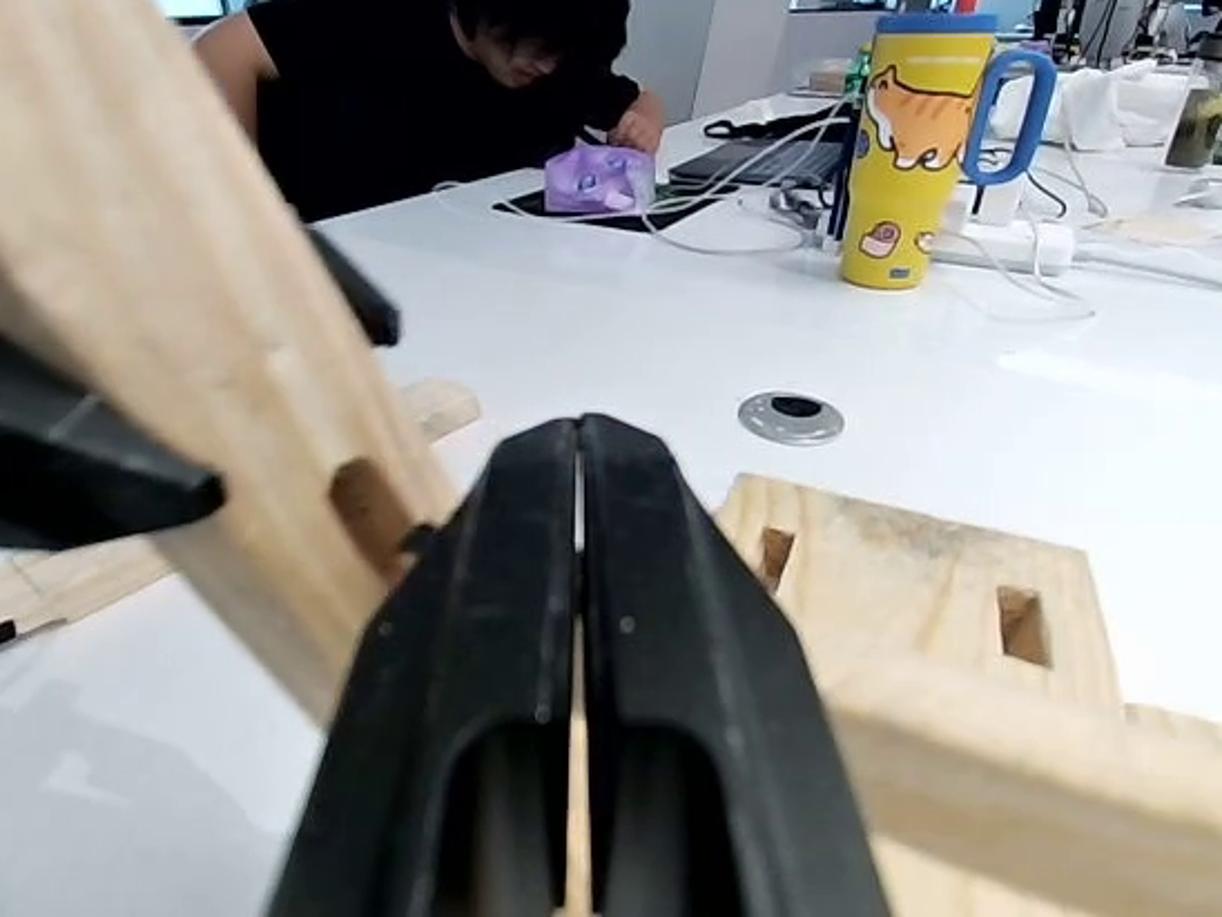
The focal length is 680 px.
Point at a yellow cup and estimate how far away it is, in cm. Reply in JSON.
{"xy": [933, 68], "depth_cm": 49.6}
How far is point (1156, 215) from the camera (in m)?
0.71
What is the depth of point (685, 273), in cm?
60.4
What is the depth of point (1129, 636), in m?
0.24
